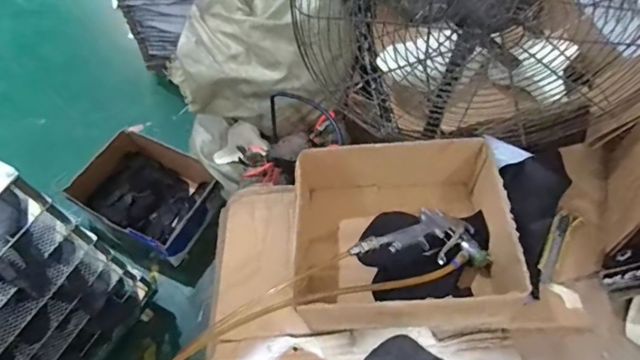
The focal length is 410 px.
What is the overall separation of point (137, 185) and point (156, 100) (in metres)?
0.52

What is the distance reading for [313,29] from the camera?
44.94 inches

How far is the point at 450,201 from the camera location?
783 mm

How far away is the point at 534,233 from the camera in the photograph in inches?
27.89

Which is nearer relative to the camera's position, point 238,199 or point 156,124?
point 238,199

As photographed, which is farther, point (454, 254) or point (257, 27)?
point (257, 27)

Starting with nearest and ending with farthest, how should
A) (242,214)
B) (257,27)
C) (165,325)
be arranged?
1. (242,214)
2. (257,27)
3. (165,325)

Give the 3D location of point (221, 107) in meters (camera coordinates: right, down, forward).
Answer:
(-0.315, -0.232, 1.309)

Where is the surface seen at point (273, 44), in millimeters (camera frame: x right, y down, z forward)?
(-131, -383, 1159)

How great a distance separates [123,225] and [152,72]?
814 millimetres

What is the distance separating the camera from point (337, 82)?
1.30 meters

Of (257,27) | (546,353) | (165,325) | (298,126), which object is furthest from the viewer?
(165,325)

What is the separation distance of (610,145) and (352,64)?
2.435ft

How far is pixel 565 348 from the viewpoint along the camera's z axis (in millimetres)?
642

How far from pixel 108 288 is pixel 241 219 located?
0.60 meters

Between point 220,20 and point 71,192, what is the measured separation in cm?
85.1

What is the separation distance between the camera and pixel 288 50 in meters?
1.16

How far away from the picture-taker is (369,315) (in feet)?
1.92

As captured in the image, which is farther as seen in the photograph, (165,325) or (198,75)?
(165,325)

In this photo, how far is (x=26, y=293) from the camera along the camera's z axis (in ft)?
2.96

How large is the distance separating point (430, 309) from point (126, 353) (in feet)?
3.96

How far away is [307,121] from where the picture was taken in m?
1.28

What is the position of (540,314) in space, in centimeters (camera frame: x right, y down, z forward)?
(35.6, 21.7, 66.1)
